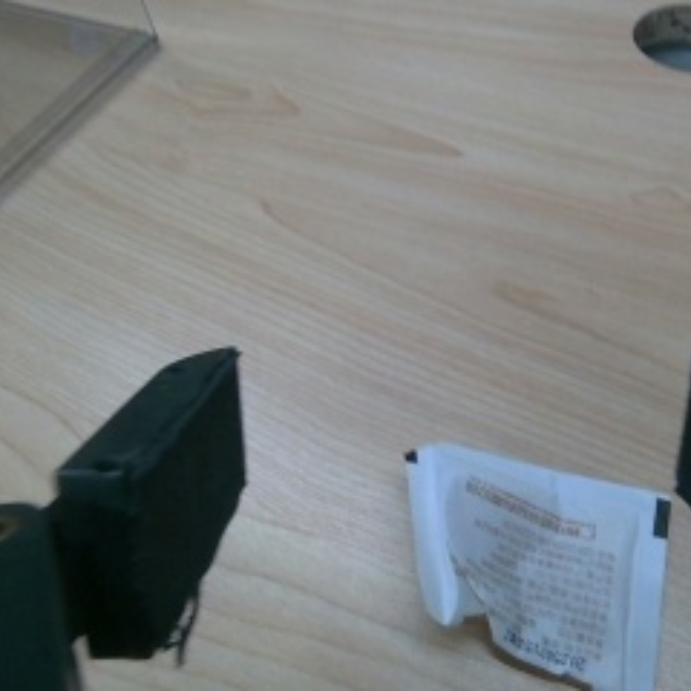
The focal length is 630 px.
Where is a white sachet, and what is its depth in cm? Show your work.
Position in the image: (542, 539)
Opposite edges: (416, 541), (660, 599)
Size in pixels = sqrt((660 - 416)^2 + (599 - 541)^2) = 251 px
Actual size: about 6.0 cm
Distance from the camera = focal length * actual size / size in pixels = 630 * 6.0 / 251 = 15.1 cm
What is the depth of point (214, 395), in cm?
8.2
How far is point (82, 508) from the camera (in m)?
0.062
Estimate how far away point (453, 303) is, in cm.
19.7
